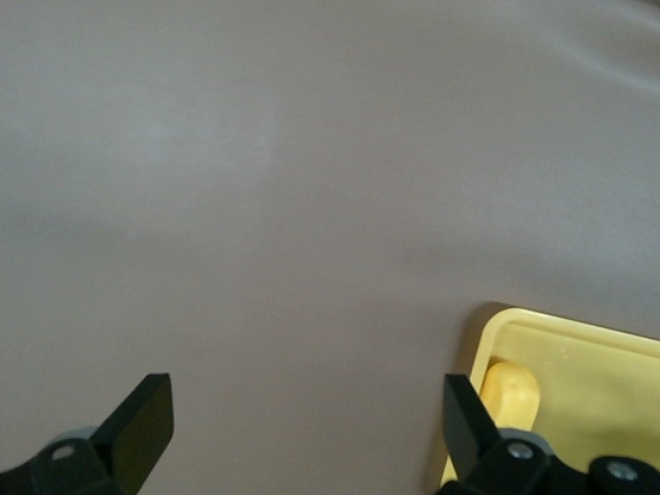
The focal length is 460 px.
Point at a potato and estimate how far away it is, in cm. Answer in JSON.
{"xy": [510, 392], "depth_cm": 47.4}
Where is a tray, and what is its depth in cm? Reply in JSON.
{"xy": [620, 356], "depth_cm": 50.6}
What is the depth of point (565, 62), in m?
0.477
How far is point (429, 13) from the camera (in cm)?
47.8
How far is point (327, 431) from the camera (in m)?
0.519
